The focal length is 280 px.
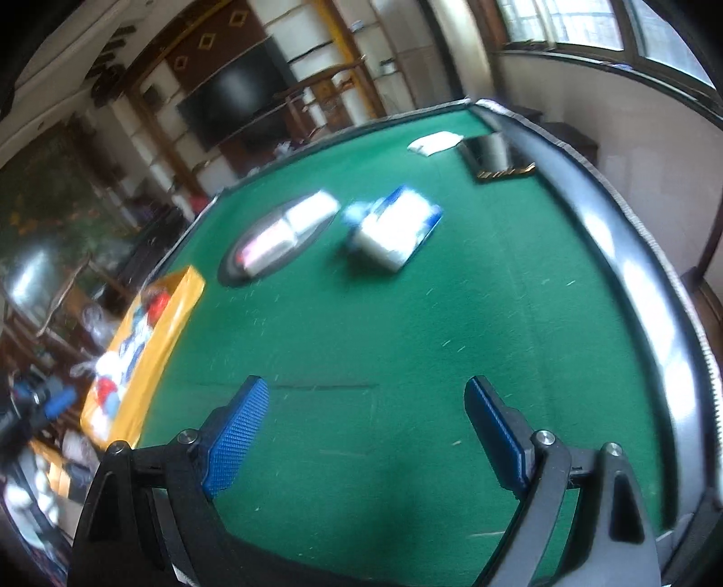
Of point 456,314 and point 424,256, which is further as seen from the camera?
point 424,256

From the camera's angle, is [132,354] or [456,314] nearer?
[456,314]

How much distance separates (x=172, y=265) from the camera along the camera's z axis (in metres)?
0.579

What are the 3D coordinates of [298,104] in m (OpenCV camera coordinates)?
(-0.568, -1.778, 1.933)

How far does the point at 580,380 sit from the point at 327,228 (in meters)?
0.319

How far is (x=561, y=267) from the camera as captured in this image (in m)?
0.177

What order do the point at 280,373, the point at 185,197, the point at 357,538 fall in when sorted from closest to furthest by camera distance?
the point at 357,538, the point at 280,373, the point at 185,197

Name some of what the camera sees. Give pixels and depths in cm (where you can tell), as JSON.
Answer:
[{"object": "blue cloth", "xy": [355, 214]}, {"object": "white paper", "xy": [434, 142], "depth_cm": 41.3}, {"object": "tray", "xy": [176, 312], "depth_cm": 33.1}]

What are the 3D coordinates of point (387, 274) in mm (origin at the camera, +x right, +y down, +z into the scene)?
(22, -28, 249)

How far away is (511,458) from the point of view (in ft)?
0.210

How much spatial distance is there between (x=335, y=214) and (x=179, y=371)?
0.959 ft

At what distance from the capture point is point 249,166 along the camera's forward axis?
2435 mm

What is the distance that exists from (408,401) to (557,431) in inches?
3.77

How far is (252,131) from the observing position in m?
2.125

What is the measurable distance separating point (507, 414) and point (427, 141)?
48.5 centimetres

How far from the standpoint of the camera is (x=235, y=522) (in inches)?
5.68

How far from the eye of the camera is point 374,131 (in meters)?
0.597

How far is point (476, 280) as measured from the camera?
0.205 m
